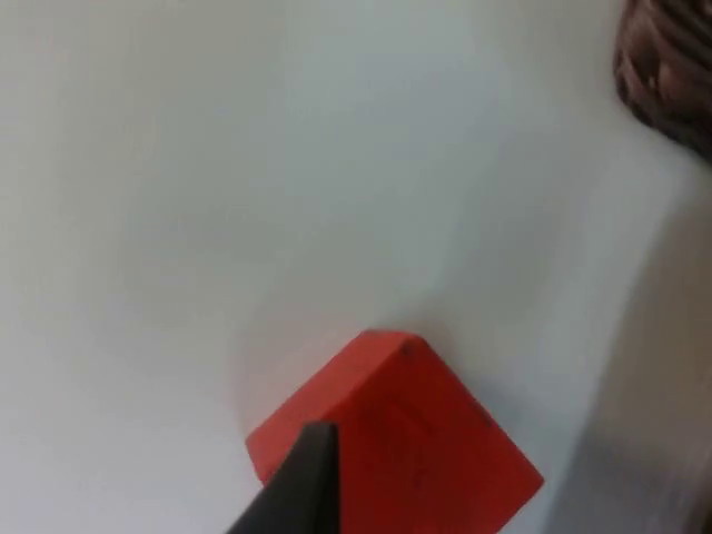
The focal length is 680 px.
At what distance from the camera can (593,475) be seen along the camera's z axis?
0.213 meters

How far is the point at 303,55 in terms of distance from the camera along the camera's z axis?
20.1 cm

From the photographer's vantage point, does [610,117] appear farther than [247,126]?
Yes

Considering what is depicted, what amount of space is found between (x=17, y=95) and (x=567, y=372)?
17.7 centimetres

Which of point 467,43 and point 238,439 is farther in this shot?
point 467,43

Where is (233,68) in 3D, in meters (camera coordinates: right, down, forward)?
(-0.036, -0.060, 0.197)

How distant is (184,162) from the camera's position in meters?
0.192

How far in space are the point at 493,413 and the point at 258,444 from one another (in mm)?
73

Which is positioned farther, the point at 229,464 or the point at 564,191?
the point at 564,191

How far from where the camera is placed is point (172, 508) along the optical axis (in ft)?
0.607

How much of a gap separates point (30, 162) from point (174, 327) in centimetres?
5.8

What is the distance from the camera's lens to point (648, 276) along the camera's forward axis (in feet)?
0.726

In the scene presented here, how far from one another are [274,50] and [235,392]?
99 mm

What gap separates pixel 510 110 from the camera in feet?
0.703

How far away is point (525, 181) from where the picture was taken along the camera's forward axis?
0.702 ft

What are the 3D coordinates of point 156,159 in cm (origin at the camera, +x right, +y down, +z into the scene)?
(-5.6, -3.3, 19.0)

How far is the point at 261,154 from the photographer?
0.645 ft

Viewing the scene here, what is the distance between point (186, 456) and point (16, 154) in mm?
93

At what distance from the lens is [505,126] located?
21.4cm

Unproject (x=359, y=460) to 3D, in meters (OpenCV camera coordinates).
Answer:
(0.000, 0.040, 0.150)

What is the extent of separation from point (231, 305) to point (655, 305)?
0.441ft
